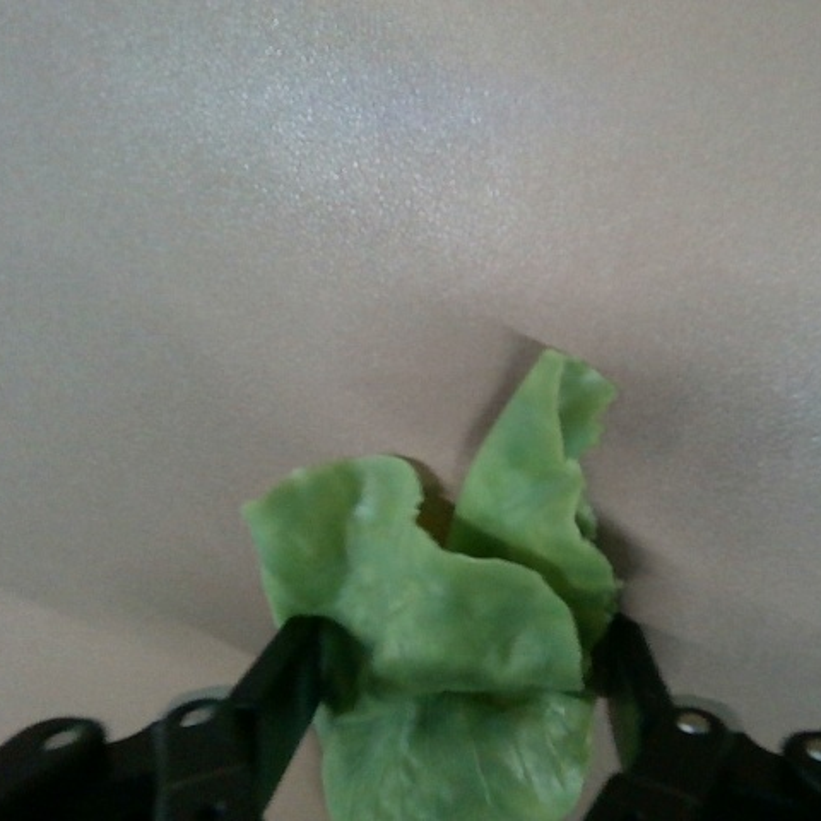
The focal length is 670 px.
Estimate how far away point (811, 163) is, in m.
0.124
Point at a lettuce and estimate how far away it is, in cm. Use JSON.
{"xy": [457, 717], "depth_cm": 13.0}
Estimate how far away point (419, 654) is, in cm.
12.5
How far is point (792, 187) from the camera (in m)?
0.125
